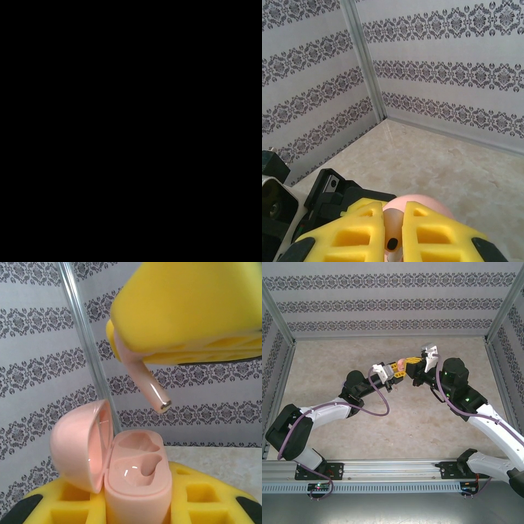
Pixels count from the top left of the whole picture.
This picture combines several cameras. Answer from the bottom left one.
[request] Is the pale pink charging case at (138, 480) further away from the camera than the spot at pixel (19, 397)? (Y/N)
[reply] N
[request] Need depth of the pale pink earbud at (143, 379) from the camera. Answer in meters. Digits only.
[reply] 0.066
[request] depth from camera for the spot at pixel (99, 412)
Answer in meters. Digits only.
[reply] 0.076
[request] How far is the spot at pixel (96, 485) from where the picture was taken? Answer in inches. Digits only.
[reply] 2.5
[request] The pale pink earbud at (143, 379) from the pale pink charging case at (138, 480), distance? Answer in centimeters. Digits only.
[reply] 3.3
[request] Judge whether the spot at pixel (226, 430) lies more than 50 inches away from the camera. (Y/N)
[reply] N
